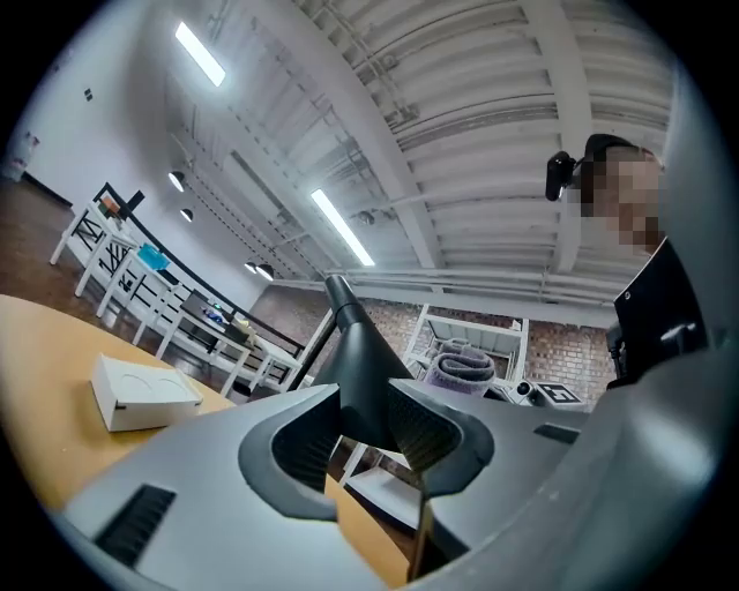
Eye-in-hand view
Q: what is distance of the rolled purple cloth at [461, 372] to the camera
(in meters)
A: About 0.118 m.
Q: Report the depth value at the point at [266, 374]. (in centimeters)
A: Around 252.9 cm.
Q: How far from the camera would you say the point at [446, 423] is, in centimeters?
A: Maybe 6.0 cm.
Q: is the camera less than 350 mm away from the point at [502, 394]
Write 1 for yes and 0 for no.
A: 1
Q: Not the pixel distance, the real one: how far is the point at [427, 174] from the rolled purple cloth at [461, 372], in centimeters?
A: It comes to 200.4 cm.
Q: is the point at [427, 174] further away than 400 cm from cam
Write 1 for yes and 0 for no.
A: 0
